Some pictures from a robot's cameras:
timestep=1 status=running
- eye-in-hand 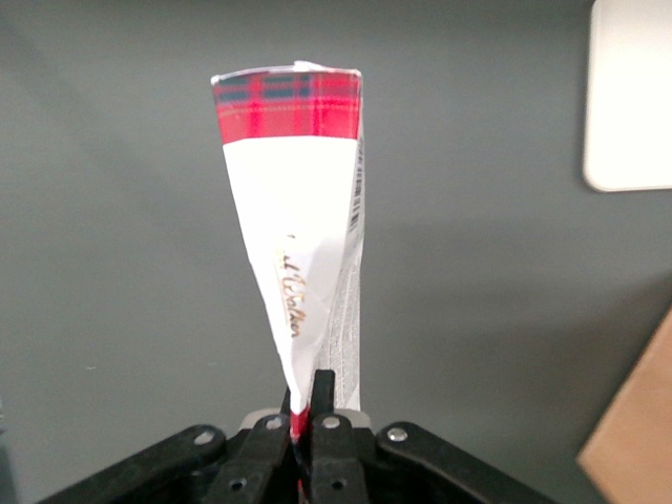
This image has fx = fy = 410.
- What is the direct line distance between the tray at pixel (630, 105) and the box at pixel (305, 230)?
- ~61.1 centimetres
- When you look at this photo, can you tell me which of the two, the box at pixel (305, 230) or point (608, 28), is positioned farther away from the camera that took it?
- The farther one is point (608, 28).
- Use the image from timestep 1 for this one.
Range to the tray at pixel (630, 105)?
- Depth: 54.1 centimetres.
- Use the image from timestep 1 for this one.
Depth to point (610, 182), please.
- 56.2 centimetres from the camera.
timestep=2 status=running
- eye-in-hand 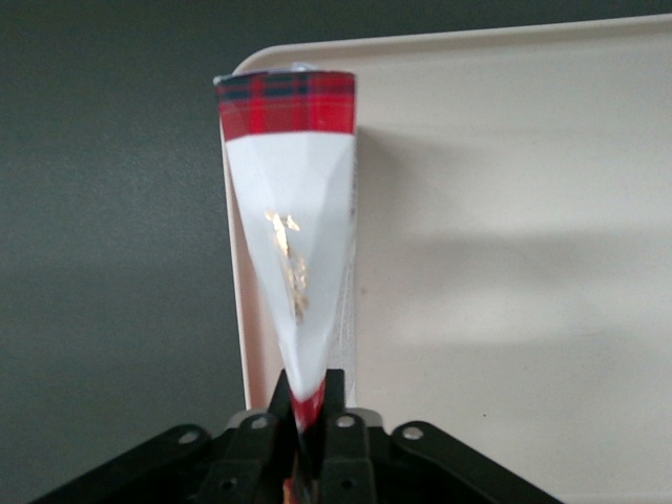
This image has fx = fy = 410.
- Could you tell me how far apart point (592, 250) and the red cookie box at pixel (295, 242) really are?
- The distance is about 17.9 centimetres.
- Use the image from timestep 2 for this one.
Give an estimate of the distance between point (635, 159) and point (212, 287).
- It's about 23.7 centimetres.
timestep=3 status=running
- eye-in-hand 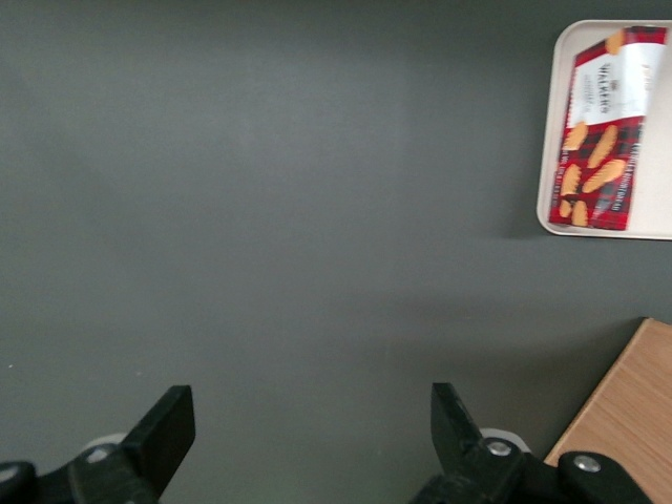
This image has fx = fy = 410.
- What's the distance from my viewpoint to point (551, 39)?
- Maybe 50.9 centimetres.
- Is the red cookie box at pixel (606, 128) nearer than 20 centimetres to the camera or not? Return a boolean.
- False
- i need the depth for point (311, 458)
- About 63.3 centimetres from the camera.
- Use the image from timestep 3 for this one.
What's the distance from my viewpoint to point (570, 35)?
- Roughly 50.2 centimetres from the viewpoint.
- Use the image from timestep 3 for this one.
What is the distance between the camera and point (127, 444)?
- It's about 11.3 centimetres away.
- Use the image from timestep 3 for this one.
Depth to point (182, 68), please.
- Maybe 54.9 centimetres.
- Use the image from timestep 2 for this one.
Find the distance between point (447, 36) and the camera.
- Depth: 20.5 centimetres.
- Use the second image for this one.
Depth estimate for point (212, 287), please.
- Point (212, 287) sits about 23.1 centimetres away.
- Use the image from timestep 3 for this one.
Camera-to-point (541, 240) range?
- I'd say 55.1 centimetres.
